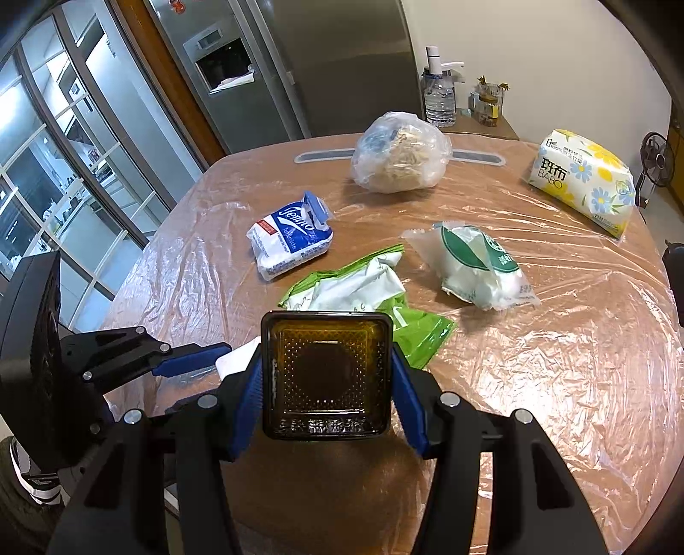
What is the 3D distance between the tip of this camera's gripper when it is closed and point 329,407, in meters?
0.03

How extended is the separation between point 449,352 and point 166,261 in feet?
1.08

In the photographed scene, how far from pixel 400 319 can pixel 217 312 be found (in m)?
0.16

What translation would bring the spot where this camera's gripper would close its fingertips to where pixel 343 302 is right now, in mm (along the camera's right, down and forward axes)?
(7, -28, 22)

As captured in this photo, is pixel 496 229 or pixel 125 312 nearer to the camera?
pixel 496 229

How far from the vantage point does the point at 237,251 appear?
0.837 feet

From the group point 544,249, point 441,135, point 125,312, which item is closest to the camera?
point 544,249

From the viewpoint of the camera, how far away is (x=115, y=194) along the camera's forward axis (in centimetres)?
166.3

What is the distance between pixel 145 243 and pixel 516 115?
6.689ft

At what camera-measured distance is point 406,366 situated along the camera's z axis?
0.10 metres

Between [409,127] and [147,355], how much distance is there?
10.32 inches

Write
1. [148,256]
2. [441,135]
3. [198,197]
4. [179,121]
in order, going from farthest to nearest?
[179,121], [198,197], [148,256], [441,135]

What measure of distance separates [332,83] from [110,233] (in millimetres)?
1037

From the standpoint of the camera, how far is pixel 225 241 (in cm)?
27.1

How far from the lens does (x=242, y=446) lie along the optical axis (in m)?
0.07

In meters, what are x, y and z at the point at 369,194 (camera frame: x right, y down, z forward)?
(0.039, -0.092, 0.246)

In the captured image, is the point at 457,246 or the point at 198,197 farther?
the point at 198,197

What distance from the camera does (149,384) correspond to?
0.19 metres

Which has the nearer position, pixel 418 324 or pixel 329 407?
pixel 329 407

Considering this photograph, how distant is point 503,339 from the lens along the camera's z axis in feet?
0.46

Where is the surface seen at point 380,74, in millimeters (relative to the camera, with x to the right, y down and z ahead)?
(164, -700, 639)

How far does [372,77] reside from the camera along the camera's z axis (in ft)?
2.15

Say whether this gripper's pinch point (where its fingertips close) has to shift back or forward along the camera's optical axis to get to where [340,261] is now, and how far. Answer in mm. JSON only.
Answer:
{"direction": "forward", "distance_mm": 80}

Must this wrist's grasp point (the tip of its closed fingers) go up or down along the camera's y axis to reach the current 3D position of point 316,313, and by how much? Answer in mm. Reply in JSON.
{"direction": "up", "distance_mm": 26}

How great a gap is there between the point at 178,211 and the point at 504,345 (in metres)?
0.45

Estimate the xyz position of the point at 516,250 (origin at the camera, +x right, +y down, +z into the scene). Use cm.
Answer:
(14.7, -3.0, 16.8)

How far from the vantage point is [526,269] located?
0.516ft
